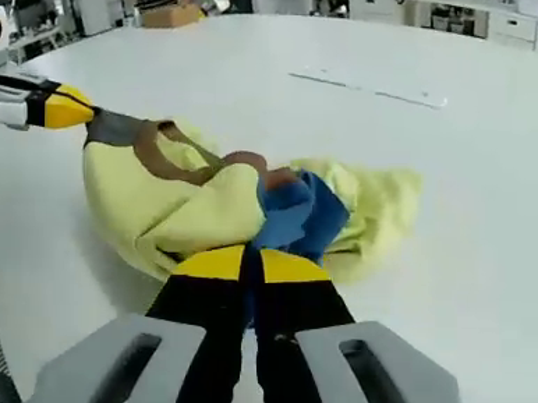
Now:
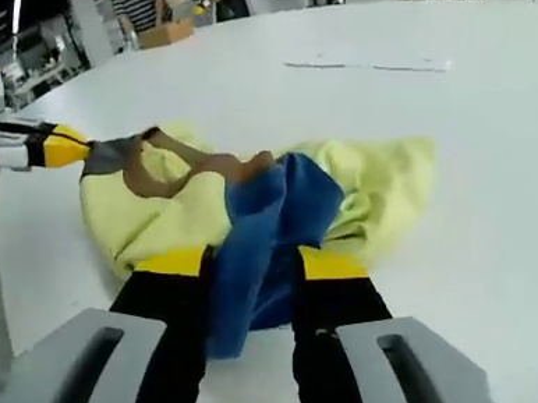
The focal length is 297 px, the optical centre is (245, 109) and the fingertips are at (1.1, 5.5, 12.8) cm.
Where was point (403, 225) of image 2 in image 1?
[391, 248]
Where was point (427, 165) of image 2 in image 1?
[413, 196]
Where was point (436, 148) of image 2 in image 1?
[424, 182]
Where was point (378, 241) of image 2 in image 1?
[370, 259]
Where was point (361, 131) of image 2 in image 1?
[357, 155]
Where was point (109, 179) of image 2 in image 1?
[119, 151]
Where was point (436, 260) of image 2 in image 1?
[418, 282]
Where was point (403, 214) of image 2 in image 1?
[392, 238]
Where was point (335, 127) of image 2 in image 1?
[333, 146]
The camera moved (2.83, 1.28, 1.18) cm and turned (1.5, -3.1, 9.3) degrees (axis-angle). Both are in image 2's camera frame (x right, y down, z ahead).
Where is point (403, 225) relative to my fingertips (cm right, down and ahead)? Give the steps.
Same point in image 1: (391, 248)
Lens distortion: too large to triangulate
Depth by eye: about 16.5 cm
Right of the camera: about 10.4 cm
Down from the camera: about 7.6 cm
Offset = (right, down, depth) - fingertips = (10.4, 7.6, 16.5) - (1.1, 5.5, 12.8) = (9.3, 2.1, 3.7) cm
Between the fingers? no
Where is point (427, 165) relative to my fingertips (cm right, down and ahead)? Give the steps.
Same point in image 1: (413, 196)
Lens distortion: too large to triangulate
Depth by eye: about 19.1 cm
Right of the camera: about 13.7 cm
Down from the camera: about 4.2 cm
Offset = (right, down, depth) - fingertips = (13.7, 4.2, 19.1) - (1.1, 5.5, 12.8) = (12.6, -1.3, 6.3) cm
Between the fingers? no
